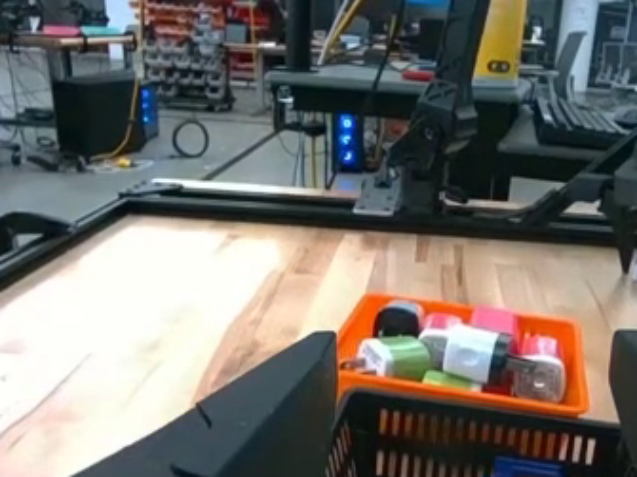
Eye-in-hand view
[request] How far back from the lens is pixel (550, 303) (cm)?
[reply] 55.7 cm
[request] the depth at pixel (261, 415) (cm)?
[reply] 7.4 cm
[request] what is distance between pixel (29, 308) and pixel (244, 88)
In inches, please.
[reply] 167.5 in
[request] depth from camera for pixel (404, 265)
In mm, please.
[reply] 646 mm
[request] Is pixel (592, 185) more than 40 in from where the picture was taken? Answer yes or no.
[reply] no
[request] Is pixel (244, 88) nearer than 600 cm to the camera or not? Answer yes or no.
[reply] yes
